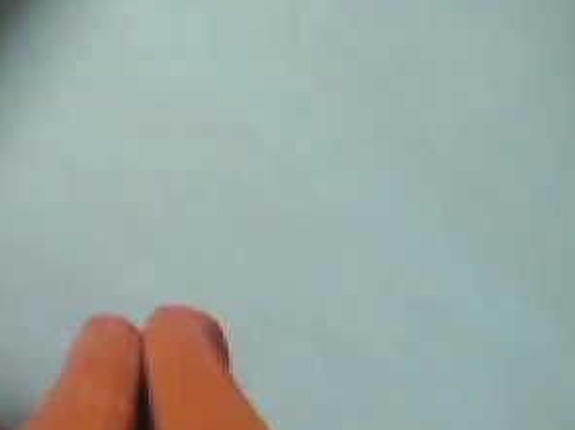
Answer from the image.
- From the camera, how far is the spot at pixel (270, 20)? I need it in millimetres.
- 327 millimetres
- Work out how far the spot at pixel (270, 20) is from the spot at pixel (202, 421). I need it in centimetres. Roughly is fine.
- 25 centimetres
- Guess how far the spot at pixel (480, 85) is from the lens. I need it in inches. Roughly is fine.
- 13 inches
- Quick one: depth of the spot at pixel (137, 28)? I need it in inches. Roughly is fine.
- 13 inches
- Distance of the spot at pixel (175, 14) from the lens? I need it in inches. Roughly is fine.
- 13 inches
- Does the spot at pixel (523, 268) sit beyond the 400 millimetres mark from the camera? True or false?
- False
